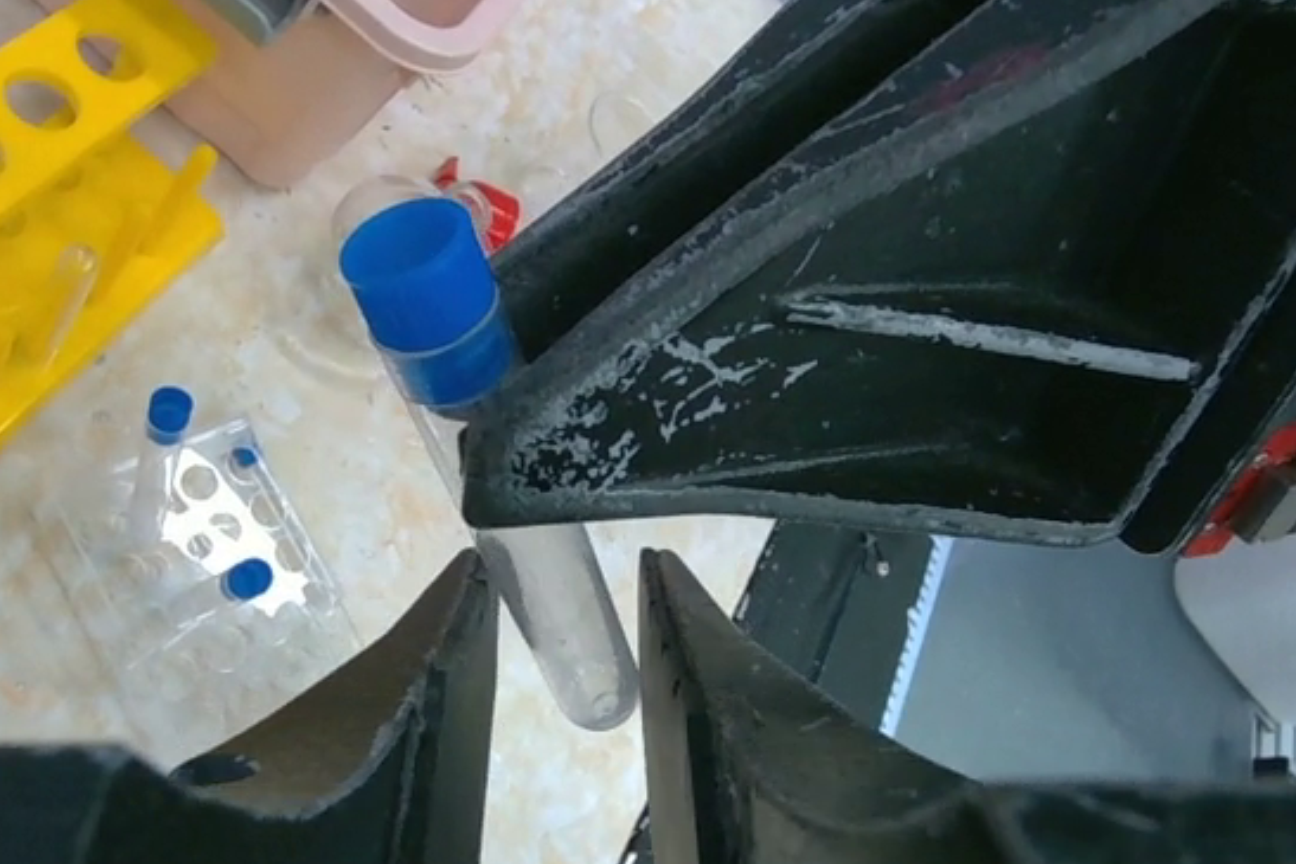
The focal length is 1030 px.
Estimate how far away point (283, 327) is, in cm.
44.5
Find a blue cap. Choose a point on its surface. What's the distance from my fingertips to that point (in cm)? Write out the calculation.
Where the fingertips would meet: at (564, 578), depth ~ 14.9 cm
Blue cap: at (411, 261), depth ~ 8.9 cm
Forward = object depth - fingertip depth = 8.9 - 14.9 = -6.0 cm
Right of the fingertips ~ -1.3 cm
Down from the fingertips ~ -3.5 cm
Distance = sqrt(forward**2 + right**2 + down**2) = sqrt((-6.0)**2 + (-1.3)**2 + (-3.5)**2) = 7.1 cm
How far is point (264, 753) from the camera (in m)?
0.076
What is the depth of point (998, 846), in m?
0.034
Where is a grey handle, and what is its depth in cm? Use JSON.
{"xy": [257, 1], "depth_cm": 33.6}
